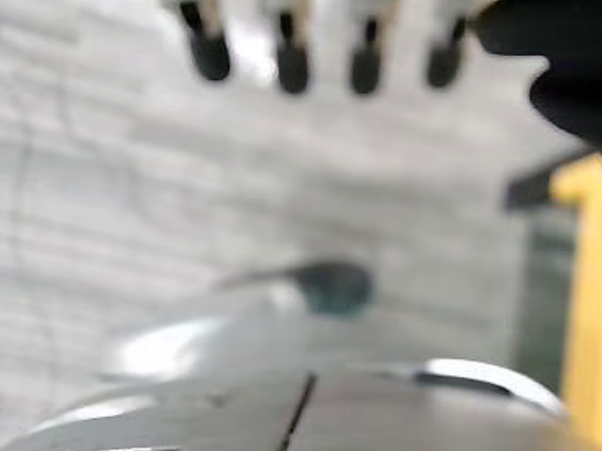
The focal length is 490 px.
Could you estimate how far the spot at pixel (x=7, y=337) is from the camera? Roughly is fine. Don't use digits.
Four hundred ninety-one millimetres.

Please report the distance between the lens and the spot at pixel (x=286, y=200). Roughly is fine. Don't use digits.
Five hundred forty-eight millimetres.

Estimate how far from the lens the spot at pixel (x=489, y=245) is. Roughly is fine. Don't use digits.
Five hundred eighty-three millimetres.

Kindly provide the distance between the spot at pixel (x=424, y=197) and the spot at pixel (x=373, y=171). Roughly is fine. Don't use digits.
Sixty-eight millimetres.

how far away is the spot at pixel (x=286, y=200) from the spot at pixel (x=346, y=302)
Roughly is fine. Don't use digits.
One hundred thirty millimetres.

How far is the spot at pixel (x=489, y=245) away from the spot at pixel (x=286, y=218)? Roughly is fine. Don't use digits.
Two hundred forty-five millimetres.

